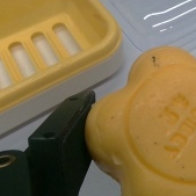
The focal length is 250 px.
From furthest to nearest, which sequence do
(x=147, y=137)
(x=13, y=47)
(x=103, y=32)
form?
(x=13, y=47) → (x=103, y=32) → (x=147, y=137)

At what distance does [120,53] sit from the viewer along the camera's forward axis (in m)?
0.166

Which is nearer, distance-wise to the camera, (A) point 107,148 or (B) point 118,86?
(A) point 107,148

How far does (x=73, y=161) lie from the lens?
3.01 inches

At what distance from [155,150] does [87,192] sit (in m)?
0.096

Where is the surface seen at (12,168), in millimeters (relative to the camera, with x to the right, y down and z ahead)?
(-20, 17, 68)

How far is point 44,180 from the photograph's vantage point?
0.239 ft

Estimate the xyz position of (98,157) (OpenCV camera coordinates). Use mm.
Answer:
(0, 18, 77)

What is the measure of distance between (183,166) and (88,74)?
0.109 metres

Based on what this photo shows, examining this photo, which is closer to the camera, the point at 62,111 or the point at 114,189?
the point at 62,111

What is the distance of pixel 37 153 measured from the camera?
2.82 inches

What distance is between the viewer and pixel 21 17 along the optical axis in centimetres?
20.7

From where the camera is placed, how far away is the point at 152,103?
0.069 m

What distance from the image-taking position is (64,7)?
0.210 meters

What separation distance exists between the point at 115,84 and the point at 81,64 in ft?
0.122

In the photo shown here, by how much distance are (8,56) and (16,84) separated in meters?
0.059

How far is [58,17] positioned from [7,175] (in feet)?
0.547

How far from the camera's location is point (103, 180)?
5.92 inches

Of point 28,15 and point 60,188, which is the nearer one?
point 60,188

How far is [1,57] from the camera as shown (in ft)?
0.655

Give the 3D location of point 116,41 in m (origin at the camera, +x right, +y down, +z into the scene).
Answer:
(0.012, -0.036, 0.159)

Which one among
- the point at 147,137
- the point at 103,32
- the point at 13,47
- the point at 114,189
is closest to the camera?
the point at 147,137

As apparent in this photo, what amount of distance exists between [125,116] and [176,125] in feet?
0.047
